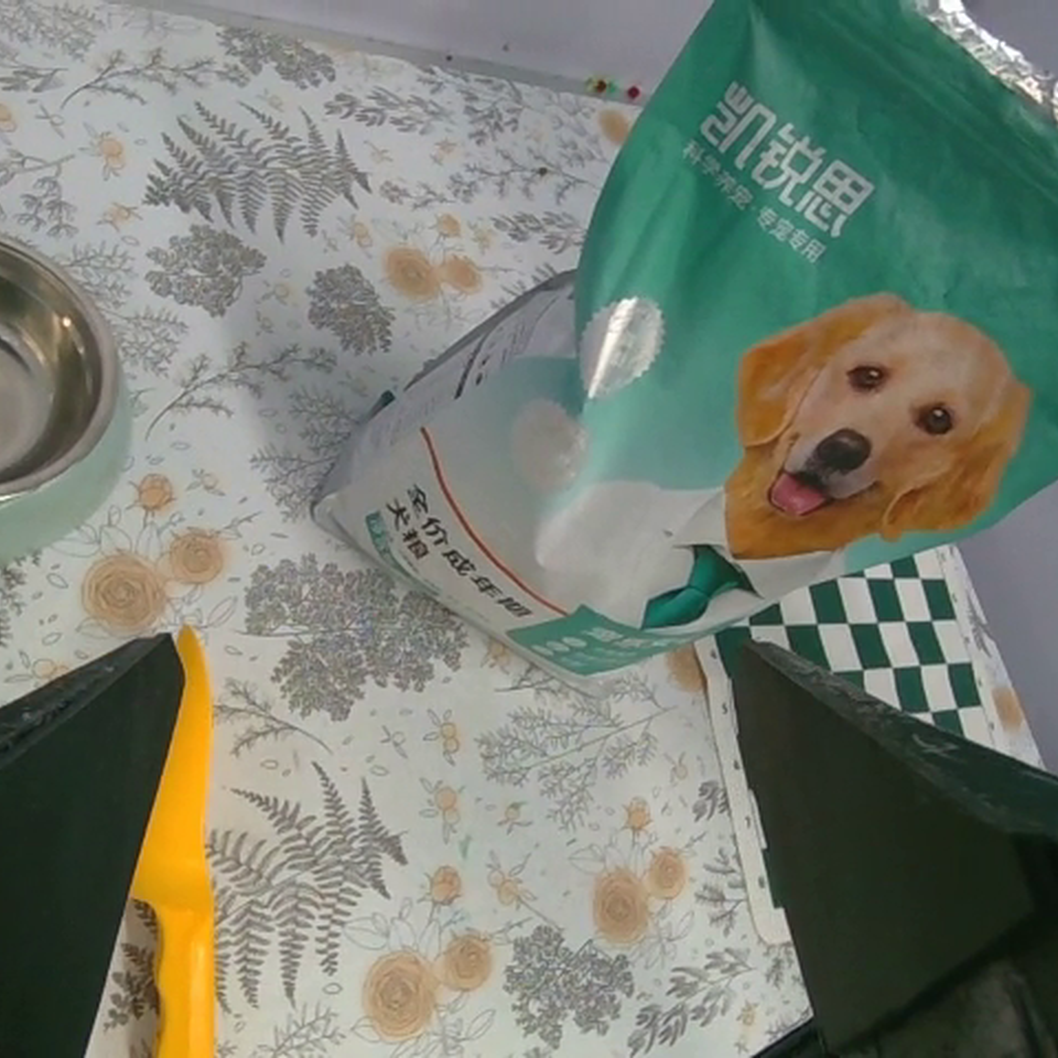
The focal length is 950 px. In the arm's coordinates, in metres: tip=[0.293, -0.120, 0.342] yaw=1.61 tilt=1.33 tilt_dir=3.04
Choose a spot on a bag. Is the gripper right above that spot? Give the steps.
Bag: pixel (849, 375)
Spot straight below the gripper: (72, 850)
Offset right in the picture ≈ 0.202 m
Offset up in the picture ≈ 0.154 m
Picture right, in the arm's axes = (cos(yaw), sin(yaw)) = (cos(1.61), sin(1.61)) = (-0.039, 0.999)
Picture up, in the arm's axes = (-sin(yaw), cos(yaw)) = (-0.999, -0.039)
Move = offset right · picture right + offset up · picture up = 0.202 · (-0.039, 0.999) + 0.154 · (-0.999, -0.039) = (-0.162, 0.196) m
Goal = tip + move = (0.293, -0.120) + (-0.162, 0.196) = (0.131, 0.076) m
Distance to move = √((-0.162)² + 0.196²) = 0.254 m
Lined up (within 0.02 m)? 0.254 ≥ 0.02, so no
